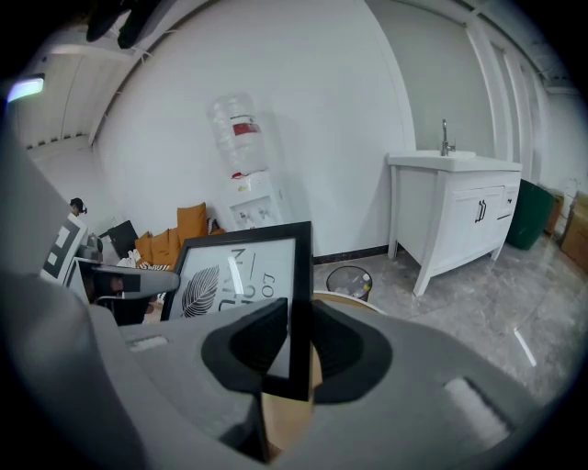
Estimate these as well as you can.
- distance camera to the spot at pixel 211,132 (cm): 86.2
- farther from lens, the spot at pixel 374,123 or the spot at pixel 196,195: spot at pixel 196,195
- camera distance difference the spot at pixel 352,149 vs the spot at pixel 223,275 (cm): 72.8
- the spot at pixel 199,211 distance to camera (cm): 100.2
